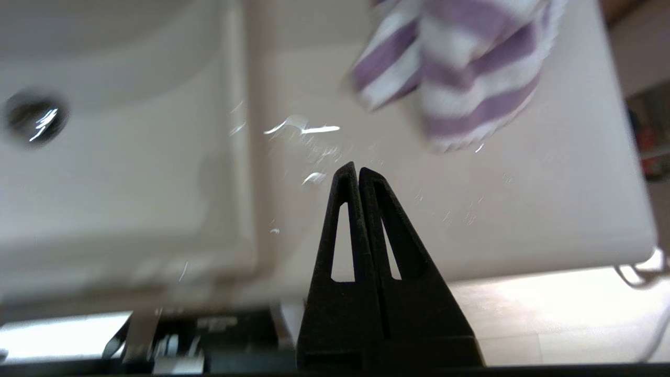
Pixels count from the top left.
Measured in 3D, the distance from the towel at pixel x=455, y=68 to the surface at x=242, y=266 is 10.2 inches.
Relative to the camera, the surface at x=557, y=160 sits at a depth of 13.0 inches.
The image puts the towel at pixel x=455, y=68 at a depth of 12.2 inches.
The depth of the surface at x=60, y=73 is 16.6 inches.
The camera sees the surface at x=455, y=226 at a depth of 12.8 inches.
From the camera's viewpoint, the closer of the surface at x=473, y=193 and the surface at x=242, y=266 is the surface at x=242, y=266.
